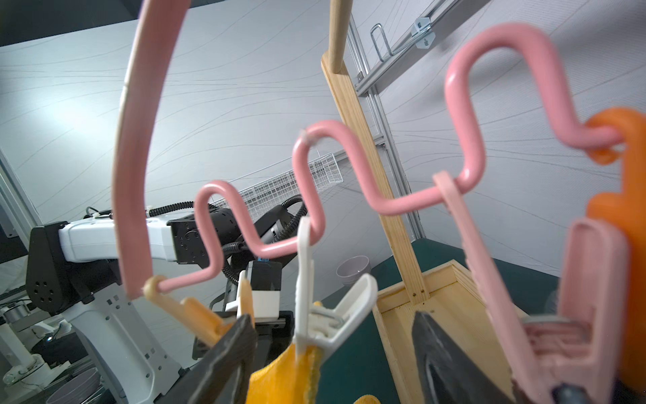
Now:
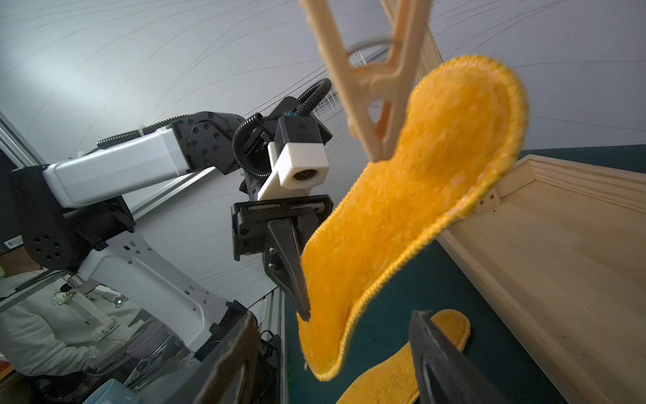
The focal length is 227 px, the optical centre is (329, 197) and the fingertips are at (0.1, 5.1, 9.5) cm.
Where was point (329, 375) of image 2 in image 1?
out of view
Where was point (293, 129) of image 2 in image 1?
[257, 275]
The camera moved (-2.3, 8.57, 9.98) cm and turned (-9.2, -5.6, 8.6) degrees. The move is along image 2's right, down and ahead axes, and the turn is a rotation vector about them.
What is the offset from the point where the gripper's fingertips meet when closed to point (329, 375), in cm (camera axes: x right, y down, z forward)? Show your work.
In image 1: out of view, so can't triangulate
Estimated depth ≈ 13.1 cm
Right of the camera ≈ 0.0 cm
Down from the camera ≈ 9.6 cm
Offset = (right, down, depth) - fingertips = (0.0, 9.6, 13.1) - (0.1, 5.1, 9.5) = (-0.1, 4.5, 3.6) cm
Would the fingertips close on that exact spot? no
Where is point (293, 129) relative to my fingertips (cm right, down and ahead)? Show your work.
In image 1: (257, 275)
Lens distortion: small, but non-square pixels can throw off triangulation
Estimated depth ≈ 17.5 cm
Right of the camera ≈ -2.8 cm
Down from the camera ≈ -4.9 cm
Offset = (right, down, depth) - fingertips = (-2.8, -4.9, 17.5) - (0.1, 5.1, 9.5) = (-2.9, -10.0, 8.0) cm
Would the fingertips close on that exact spot? no
